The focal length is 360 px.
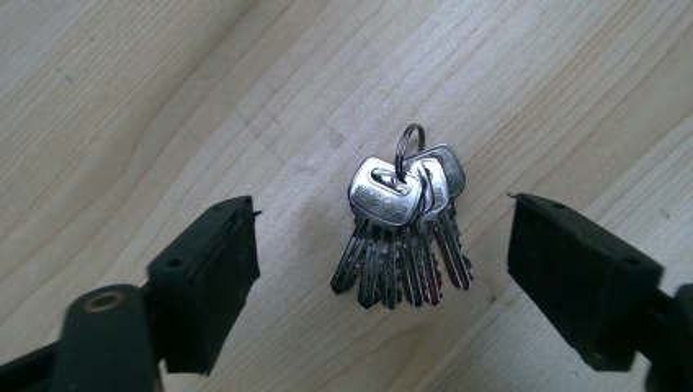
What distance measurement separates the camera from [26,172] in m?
0.145

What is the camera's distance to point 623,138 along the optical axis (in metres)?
0.121

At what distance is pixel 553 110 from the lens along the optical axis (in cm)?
12.4

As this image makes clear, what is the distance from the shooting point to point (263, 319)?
13.4 cm

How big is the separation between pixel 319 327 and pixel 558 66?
0.127m

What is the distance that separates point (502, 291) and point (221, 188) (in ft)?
0.362

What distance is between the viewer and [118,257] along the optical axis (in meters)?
0.141

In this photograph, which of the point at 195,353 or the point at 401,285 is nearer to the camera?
the point at 195,353

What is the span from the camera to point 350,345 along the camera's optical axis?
0.429 feet

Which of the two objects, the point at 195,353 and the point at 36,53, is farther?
the point at 36,53

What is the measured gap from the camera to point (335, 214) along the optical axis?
0.432 ft

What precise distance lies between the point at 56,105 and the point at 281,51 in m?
0.096

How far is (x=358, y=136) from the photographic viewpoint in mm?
131

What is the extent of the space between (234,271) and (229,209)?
0.015m

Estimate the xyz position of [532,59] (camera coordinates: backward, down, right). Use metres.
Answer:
(-0.125, -0.048, 0.065)

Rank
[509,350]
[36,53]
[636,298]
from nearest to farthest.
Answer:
[636,298] → [509,350] → [36,53]

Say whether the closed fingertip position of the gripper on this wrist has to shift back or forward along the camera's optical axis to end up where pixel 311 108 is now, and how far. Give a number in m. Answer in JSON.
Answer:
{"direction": "forward", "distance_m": 0.019}

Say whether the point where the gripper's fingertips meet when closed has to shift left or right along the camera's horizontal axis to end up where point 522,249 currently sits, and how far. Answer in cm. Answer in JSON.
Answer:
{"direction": "right", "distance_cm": 3.6}

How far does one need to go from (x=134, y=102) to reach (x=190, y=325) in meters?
0.111

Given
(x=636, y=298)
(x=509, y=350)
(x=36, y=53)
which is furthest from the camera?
(x=36, y=53)

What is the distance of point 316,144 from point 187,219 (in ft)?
0.192

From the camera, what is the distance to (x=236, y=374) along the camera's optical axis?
0.136 meters

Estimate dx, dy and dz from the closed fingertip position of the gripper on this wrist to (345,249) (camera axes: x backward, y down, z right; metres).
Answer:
(-0.017, 0.012, -0.010)

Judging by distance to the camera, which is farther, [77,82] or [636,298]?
[77,82]

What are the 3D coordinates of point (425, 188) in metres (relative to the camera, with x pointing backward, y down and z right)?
(-0.123, -0.003, 0.027)

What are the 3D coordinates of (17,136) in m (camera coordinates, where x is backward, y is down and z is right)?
(-0.146, -0.025, -0.137)

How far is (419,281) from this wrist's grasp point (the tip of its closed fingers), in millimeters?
31
